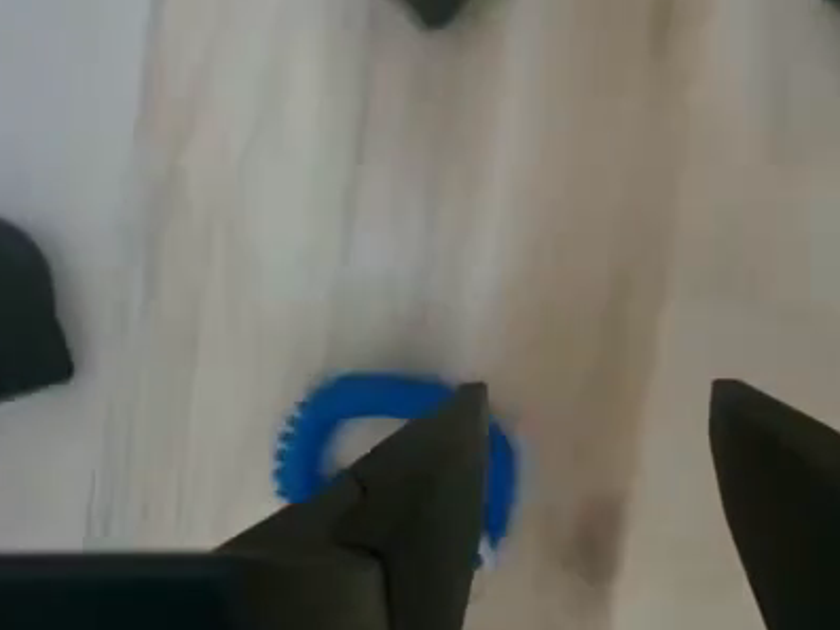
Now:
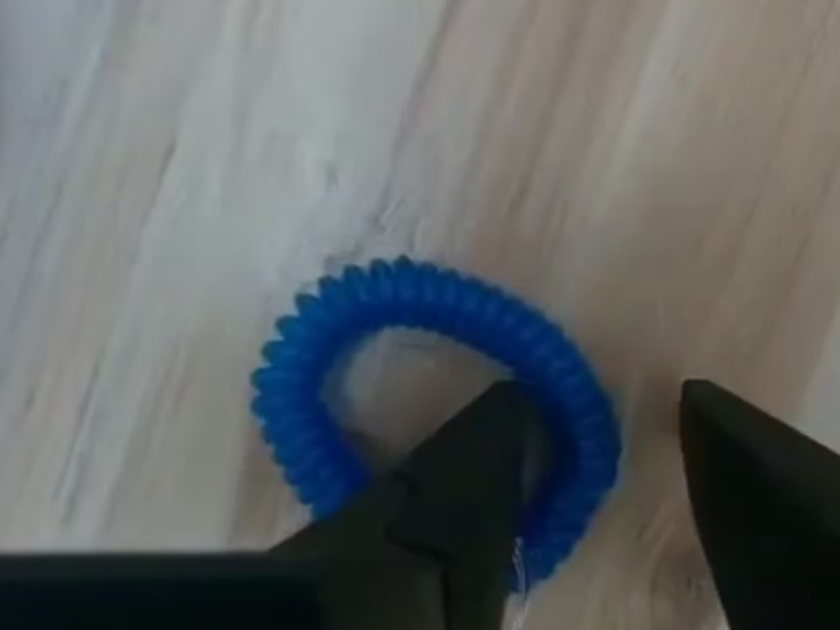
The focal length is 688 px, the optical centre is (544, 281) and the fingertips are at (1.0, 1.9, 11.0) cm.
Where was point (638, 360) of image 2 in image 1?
[523, 413]
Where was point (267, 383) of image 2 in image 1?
[284, 474]
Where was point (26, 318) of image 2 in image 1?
[133, 459]
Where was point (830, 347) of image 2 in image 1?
[654, 383]
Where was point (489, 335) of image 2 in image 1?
[416, 409]
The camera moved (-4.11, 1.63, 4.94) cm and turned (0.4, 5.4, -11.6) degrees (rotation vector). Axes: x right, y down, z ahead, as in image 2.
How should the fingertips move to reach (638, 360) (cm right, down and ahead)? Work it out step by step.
In image 1: (523, 413)
Lens distortion: small
Corrected for the turn = (523, 413) rotated by (-0.4, -5.4, 11.6) degrees = (431, 406)
Disparity in x = 431 - 638 = -207 px
Pixels from centre = 431 - 544 = -113 px
Depth = (focal length * move right - pixels from centre * move ahead) / disparity = (688 * (-4.11) - (-113) * 4.94) / (-207) = (-2827.68 - (-558.22)) / (-207) = -2269.46 / (-207) = 11.0 cm
Right of the camera = (x - centre x) * depth / focal length = (638 - 544) * 11.0 / 688 = 1.5 cm
Down from the camera = (y - centre y) * depth / focal length = (360 - 281) * 11.0 / 688 = 1.3 cm
Offset = (right, down, depth) - fingertips = (1.5, 1.3, 11.0) - (1.0, 1.9, 11.0) = (0.5, -0.6, 0.0) cm
Would closing now pinch that exact spot? yes
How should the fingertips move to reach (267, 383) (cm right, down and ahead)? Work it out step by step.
In image 1: (284, 474)
Lens distortion: small
Corrected for the turn = (284, 474) rotated by (-0.4, -5.4, 11.6) degrees = (171, 422)
Disparity in x = 171 - 267 = -96 px
Pixels from centre = 171 - 544 = -373 px
Depth = (focal length * move right - pixels from centre * move ahead) / disparity = (688 * (-4.11) - (-373) * 4.94) / (-96) = (-2827.68 - (-1842.62)) / (-96) = -985.06 / (-96) = 10.3 cm
Right of the camera = (x - centre x) * depth / focal length = (267 - 544) * 10.3 / 688 = -4.1 cm
Down from the camera = (y - centre y) * depth / focal length = (383 - 281) * 10.3 / 688 = 1.5 cm
Offset = (right, down, depth) - fingertips = (-4.1, 1.5, 10.3) - (1.0, 1.9, 11.0) = (-5.1, -0.4, -0.7) cm
Would closing now pinch that exact spot? no
